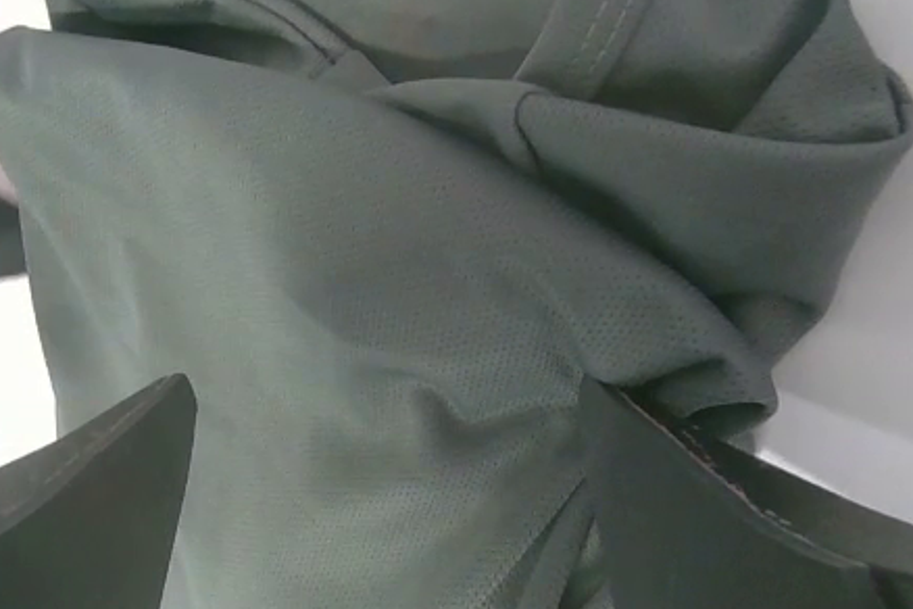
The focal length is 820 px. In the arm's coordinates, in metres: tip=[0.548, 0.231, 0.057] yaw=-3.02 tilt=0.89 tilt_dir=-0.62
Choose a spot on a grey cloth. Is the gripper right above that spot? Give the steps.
Grey cloth: at (397, 190)
Spot straight below the gripper: (407, 394)
Gap right in the picture ≈ -0.005 m
Gap up in the picture ≈ 0.038 m
Picture right, in the arm's axes = (cos(yaw), sin(yaw)) = (cos(-3.02), sin(-3.02)) = (-0.993, -0.121)
Picture up, in the arm's axes = (-sin(yaw), cos(yaw)) = (0.121, -0.993)
Move = gap right * picture right + gap up * picture up = -0.005 * (-0.993, -0.121) + 0.038 * (0.121, -0.993) = (0.010, -0.037) m
New position = tip + move = (0.548, 0.231) + (0.010, -0.037) = (0.558, 0.194) m
Distance to move = sqrt(0.010^2 + (-0.037)^2) = 0.038 m
Lined up (within 0.02 m)? 0.038 >= 0.02, so no
